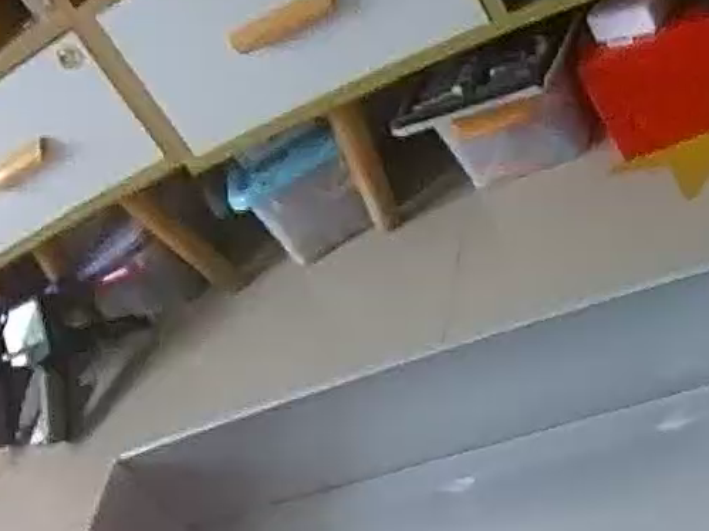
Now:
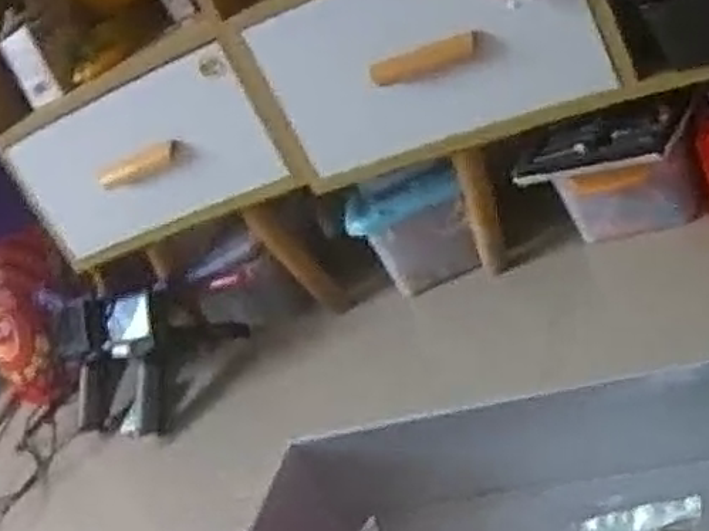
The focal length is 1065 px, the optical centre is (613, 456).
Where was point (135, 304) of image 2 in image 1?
[29, 310]
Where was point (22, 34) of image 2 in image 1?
out of view
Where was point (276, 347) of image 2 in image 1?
[177, 334]
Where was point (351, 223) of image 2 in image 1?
[234, 199]
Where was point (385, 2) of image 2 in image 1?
out of view
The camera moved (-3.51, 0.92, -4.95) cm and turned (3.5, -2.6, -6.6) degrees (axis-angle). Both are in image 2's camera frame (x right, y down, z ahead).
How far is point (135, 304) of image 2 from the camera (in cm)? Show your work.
In image 1: (29, 310)
Lens distortion: too large to triangulate
Depth by eye ≈ 123.8 cm
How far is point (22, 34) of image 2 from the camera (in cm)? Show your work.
In image 1: out of view, so can't triangulate
Depth by eye ≈ 105.7 cm
